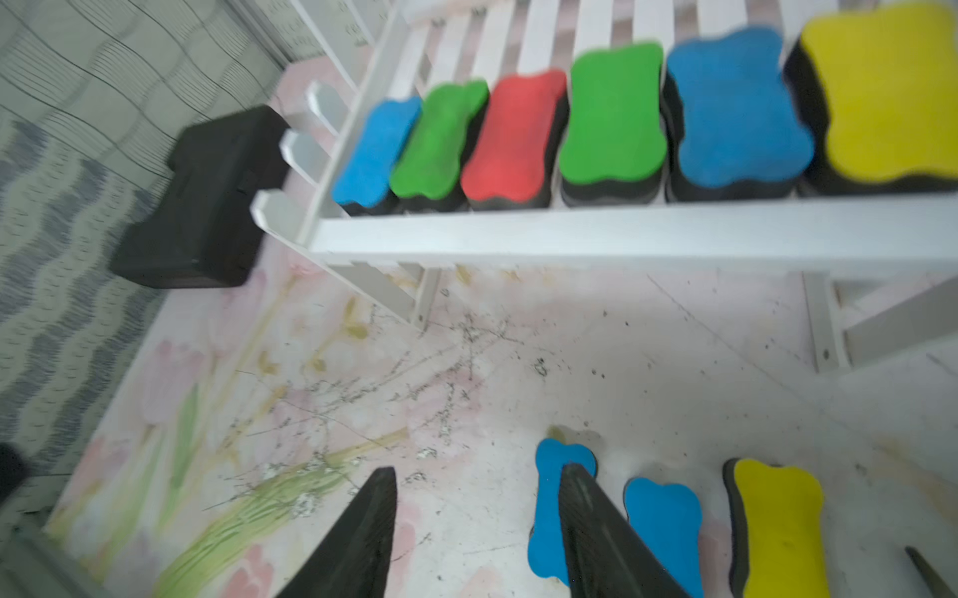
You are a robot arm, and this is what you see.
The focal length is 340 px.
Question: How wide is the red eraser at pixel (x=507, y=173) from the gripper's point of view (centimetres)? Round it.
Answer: 4

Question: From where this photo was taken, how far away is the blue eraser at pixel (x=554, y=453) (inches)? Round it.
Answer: 9

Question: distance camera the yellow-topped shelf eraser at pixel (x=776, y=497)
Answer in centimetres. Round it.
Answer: 17

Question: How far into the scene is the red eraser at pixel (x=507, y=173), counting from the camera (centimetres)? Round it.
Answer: 14

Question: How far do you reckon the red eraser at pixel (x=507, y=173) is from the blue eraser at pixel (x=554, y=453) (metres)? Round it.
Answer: 0.17

